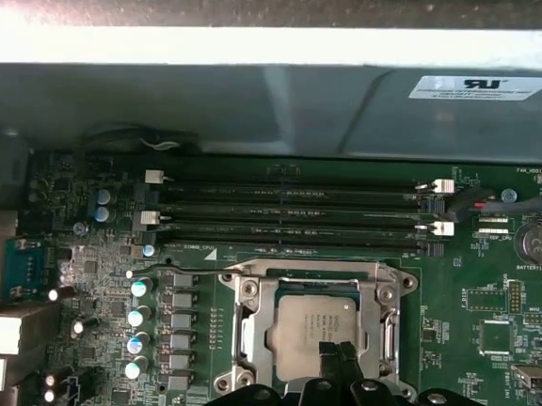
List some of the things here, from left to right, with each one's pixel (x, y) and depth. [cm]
1. cylindrical capacitor: [35, 196], 19.9 cm
2. cylindrical capacitor: [54, 379], 18.4 cm
3. cylindrical capacitor: [62, 292], 19.1 cm
4. cylindrical capacitor: [80, 326], 18.6 cm
5. cylindrical capacitor: [103, 197], 19.4 cm
6. cylindrical capacitor: [103, 214], 19.4 cm
7. black cable: [117, 135], 16.3 cm
8. cylindrical capacitor: [137, 317], 18.8 cm
9. cylindrical capacitor: [138, 342], 18.7 cm
10. cylindrical capacitor: [138, 366], 18.7 cm
11. cylindrical capacitor: [139, 288], 18.9 cm
12. cylindrical capacitor: [149, 251], 19.1 cm
13. metal CPU socket bracket: [378, 288], 18.7 cm

